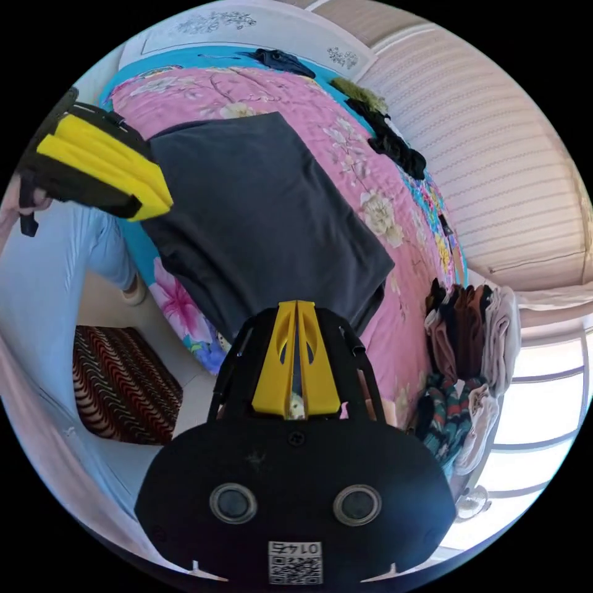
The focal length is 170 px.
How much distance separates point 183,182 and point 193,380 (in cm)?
71.2

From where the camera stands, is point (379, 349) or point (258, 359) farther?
point (379, 349)

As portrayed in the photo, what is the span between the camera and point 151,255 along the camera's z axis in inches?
7.51

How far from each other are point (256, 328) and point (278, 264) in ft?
0.476

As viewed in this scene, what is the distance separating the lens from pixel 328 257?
0.853ft

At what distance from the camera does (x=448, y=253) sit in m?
0.777

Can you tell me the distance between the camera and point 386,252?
30.7 cm

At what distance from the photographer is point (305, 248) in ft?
0.799

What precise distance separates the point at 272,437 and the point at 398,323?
0.401 meters

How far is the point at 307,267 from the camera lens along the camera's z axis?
0.241 metres

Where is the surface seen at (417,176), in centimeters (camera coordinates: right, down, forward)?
(67.3, -69.4, 66.5)

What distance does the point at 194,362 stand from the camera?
2.095 ft

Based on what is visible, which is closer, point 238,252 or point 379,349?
point 238,252

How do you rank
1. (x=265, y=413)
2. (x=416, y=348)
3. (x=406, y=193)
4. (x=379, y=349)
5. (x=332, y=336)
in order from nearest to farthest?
(x=265, y=413)
(x=332, y=336)
(x=379, y=349)
(x=416, y=348)
(x=406, y=193)

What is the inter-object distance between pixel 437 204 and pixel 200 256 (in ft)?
4.801

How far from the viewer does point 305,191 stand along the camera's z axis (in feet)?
0.842

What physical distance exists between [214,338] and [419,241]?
0.670 m

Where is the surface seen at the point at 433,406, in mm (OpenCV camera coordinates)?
(391, 297, 343)

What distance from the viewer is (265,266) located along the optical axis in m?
0.214

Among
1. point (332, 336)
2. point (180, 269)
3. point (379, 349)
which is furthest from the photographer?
point (379, 349)

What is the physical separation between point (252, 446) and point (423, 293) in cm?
61.3

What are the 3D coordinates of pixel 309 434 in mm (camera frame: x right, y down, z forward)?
(4, 41, 45)

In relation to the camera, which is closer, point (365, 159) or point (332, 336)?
point (332, 336)
